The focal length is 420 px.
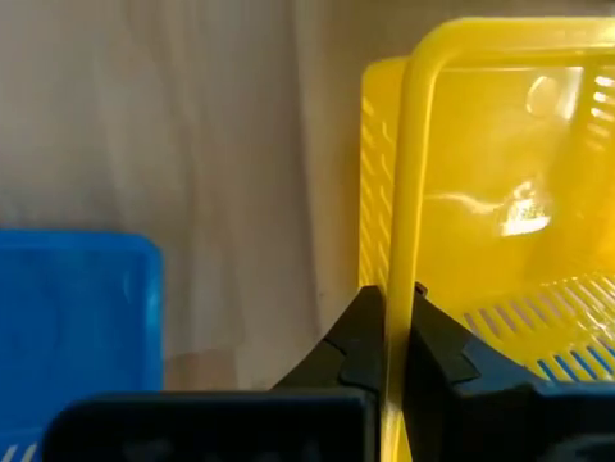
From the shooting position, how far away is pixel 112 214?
178mm

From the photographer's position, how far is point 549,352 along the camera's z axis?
0.562 ft

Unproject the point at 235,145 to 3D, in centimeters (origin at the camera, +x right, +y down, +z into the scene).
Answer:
(-3.0, -3.7, 18.2)

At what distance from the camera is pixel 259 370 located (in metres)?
0.206

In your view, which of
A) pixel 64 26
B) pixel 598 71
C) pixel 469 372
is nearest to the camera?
pixel 469 372

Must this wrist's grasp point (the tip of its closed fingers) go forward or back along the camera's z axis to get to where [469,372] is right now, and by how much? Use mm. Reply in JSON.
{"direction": "back", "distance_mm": 47}

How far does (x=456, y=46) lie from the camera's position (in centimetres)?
6.8

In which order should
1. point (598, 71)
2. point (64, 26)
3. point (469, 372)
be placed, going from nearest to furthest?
point (469, 372), point (64, 26), point (598, 71)

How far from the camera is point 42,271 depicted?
0.580 ft

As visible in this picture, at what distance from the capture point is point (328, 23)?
0.179 metres

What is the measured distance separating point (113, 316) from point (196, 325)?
35 mm

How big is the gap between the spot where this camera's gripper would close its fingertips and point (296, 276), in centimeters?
9.6

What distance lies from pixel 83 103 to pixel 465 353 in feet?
0.543

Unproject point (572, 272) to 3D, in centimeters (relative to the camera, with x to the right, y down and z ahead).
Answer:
(14.3, 2.3, 21.1)

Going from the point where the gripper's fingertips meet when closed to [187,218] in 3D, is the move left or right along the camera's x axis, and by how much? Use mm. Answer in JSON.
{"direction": "left", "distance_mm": 72}

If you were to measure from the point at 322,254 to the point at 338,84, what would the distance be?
0.258ft

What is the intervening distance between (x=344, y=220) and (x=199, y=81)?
0.087 meters

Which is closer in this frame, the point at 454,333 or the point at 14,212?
the point at 454,333

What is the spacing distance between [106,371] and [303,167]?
0.125 m

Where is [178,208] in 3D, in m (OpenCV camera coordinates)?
(-0.054, -0.010, 0.182)

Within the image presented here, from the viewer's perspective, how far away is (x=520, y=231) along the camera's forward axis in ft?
0.662

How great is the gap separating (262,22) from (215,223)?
87 millimetres

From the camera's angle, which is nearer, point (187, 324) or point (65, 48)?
point (65, 48)

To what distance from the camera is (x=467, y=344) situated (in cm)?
7.0

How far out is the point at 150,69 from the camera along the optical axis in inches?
6.66

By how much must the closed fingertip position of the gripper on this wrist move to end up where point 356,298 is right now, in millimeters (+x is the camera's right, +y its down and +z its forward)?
(-9, -4, -13)

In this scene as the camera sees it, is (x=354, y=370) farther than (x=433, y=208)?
No
